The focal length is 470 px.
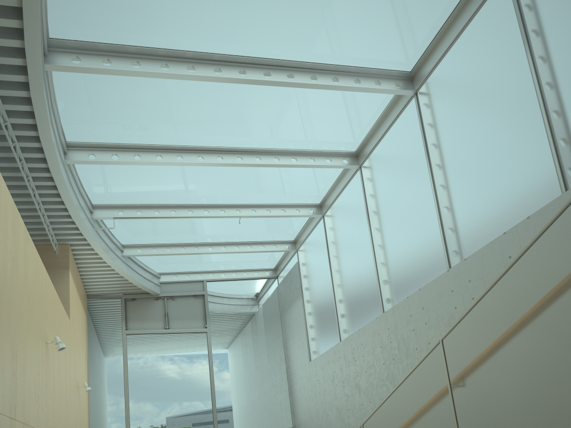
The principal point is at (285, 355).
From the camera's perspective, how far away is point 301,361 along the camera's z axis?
434 inches

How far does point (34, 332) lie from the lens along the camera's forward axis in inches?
204

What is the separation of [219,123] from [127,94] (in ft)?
4.26

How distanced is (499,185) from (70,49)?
15.5 feet

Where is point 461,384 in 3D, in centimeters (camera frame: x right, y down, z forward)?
(120, 19, 323)

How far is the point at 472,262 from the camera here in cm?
533

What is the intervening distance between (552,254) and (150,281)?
32.8 feet

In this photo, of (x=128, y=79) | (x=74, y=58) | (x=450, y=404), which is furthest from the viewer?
(x=128, y=79)

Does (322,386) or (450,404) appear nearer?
(450,404)

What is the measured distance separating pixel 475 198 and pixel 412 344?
2077 mm

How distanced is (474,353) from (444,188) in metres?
3.47

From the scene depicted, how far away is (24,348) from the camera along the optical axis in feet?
15.3

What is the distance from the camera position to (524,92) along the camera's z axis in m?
4.57

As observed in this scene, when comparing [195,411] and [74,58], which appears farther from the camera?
[195,411]

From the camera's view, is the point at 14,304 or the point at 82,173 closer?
the point at 14,304

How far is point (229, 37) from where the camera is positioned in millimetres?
5196

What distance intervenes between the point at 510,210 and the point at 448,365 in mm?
2402

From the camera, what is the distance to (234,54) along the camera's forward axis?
5.44m

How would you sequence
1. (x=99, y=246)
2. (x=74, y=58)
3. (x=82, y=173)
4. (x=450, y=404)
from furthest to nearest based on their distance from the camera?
(x=99, y=246) → (x=82, y=173) → (x=74, y=58) → (x=450, y=404)

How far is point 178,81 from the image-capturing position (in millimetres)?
5710

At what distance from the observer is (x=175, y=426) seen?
1103 centimetres

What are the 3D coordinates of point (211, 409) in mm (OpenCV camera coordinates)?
(-1772, 1299, 11359)

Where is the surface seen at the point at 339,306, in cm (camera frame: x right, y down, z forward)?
(102, -93, 891)
